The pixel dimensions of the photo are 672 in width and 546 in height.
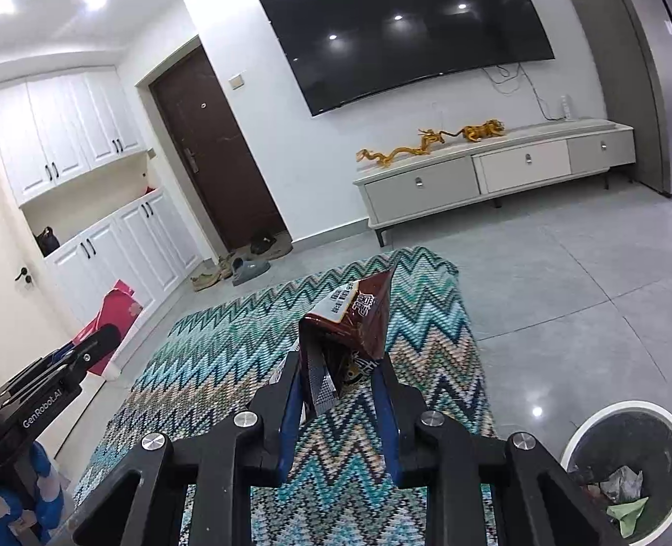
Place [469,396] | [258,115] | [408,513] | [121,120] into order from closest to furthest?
1. [408,513]
2. [469,396]
3. [258,115]
4. [121,120]

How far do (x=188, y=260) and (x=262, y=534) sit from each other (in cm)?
274.8

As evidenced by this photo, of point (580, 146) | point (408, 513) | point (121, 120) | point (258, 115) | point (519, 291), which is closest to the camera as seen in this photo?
point (408, 513)

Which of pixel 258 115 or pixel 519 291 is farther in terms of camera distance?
pixel 258 115

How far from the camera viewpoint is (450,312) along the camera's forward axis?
1.155 ft

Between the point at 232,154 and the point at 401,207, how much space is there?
167.5 cm

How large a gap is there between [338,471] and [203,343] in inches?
15.46

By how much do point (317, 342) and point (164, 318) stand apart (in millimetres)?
2462

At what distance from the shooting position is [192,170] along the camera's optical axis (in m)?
2.59

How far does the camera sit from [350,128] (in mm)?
1673

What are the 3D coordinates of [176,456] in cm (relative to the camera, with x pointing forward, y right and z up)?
(6.3, -4.2, -4.8)

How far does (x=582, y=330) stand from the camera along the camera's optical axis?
0.71 m

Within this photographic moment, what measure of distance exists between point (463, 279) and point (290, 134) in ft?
4.34

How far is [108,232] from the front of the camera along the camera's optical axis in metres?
1.79

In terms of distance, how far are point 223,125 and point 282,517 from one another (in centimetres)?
276.9

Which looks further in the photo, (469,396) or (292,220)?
(292,220)

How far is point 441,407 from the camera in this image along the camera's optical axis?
0.25 m

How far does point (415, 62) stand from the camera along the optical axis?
4.514ft

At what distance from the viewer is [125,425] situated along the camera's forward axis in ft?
1.27

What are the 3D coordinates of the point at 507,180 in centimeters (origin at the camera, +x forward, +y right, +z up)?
(142.2, 92.1, 50.8)

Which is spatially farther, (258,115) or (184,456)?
(258,115)

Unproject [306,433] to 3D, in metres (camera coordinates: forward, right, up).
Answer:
(0.280, -0.030, -0.162)

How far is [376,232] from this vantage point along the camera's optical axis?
67.28 inches
